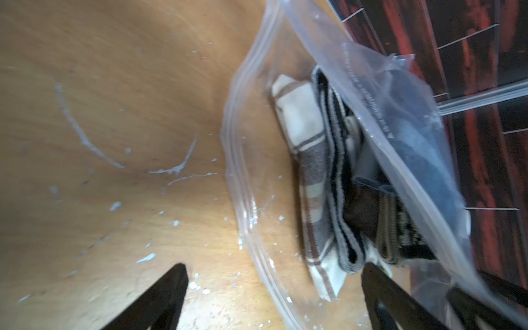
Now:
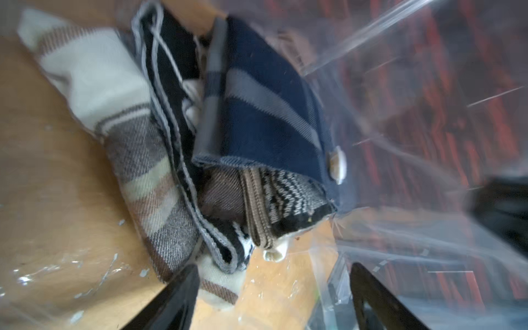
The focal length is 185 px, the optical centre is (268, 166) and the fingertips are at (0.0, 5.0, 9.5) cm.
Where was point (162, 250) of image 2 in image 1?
[316, 235]
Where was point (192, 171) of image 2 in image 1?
[344, 185]
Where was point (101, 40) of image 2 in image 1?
[305, 88]
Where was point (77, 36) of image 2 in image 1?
[297, 87]
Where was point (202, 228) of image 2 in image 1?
[338, 228]
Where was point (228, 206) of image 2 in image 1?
[365, 219]
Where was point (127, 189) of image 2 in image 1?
[308, 189]
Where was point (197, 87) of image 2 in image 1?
[354, 122]
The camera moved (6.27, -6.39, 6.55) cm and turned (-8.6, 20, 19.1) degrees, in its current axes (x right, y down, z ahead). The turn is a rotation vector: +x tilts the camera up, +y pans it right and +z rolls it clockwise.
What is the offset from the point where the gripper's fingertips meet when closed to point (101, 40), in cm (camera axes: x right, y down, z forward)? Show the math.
Match in image 1: (305, 88)
Lens distortion: small
Without the rotation = (305, 88) rotated by (8.6, -20, -19.1) degrees = (206, 54)
Disparity in x = 206 - 101 = 105 px
Pixels from centre = 206 - 268 = -62 px
Depth = (focal length * move right - pixels from centre * move ahead) / disparity = (185 * 6.27 - (-62) * 6.55) / 105 = (1159.95 - (-406.1)) / 105 = 1566.05 / 105 = 14.9 cm
Right of the camera ~ -13.5 cm
Down from the camera ~ -9.5 cm
Offset = (right, down, depth) - fingertips = (-13.5, -9.5, 14.9) - (0.0, 5.0, 9.5) = (-13.5, -14.5, 5.4) cm
Between the fingers? no
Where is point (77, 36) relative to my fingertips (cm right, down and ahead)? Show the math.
Match in image 1: (297, 87)
Lens distortion: small
Without the rotation = (297, 87) rotated by (8.6, -20, -19.1) degrees = (196, 54)
Disparity in x = 196 - 77 = 119 px
Pixels from centre = 196 - 268 = -72 px
Depth = (focal length * move right - pixels from centre * move ahead) / disparity = (185 * 6.27 - (-72) * 6.55) / 119 = (1159.95 - (-471.6)) / 119 = 1631.55 / 119 = 13.7 cm
Right of the camera ~ -14.2 cm
Down from the camera ~ -9.0 cm
Offset = (right, down, depth) - fingertips = (-14.2, -9.0, 13.7) - (0.0, 5.0, 9.5) = (-14.2, -14.0, 4.2) cm
Between the fingers? no
